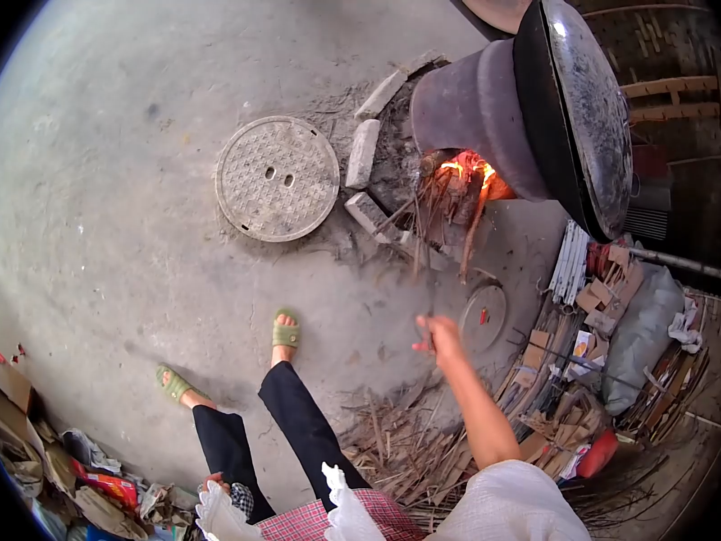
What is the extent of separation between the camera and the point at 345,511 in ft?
0.53

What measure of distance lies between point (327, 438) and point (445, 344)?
0.38 meters

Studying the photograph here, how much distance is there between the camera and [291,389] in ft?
2.62

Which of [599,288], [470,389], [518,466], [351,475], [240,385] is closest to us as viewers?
[518,466]

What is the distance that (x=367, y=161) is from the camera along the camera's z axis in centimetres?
82.7

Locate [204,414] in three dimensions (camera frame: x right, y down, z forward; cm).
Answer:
(-51.7, 46.8, 71.6)

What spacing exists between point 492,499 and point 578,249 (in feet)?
7.42

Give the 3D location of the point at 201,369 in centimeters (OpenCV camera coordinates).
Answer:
(-56.6, 34.6, 82.3)

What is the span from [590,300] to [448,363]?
68.85 inches

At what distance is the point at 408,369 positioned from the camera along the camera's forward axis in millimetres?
1239

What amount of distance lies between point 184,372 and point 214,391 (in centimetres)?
13.6

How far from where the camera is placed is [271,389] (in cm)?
82.7

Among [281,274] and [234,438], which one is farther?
[281,274]

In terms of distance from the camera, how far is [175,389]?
2.429ft

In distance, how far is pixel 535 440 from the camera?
4.180 ft

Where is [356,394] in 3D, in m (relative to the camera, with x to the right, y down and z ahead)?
(-0.022, 0.550, 1.157)

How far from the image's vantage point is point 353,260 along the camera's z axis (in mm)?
1000

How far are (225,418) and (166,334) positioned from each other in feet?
1.11

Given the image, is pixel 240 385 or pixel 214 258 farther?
pixel 240 385

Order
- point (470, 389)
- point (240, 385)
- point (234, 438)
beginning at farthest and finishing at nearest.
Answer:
point (240, 385), point (234, 438), point (470, 389)

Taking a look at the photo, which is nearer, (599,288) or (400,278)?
(400,278)

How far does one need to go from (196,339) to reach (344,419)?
742 mm

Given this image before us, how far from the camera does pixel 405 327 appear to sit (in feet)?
3.81
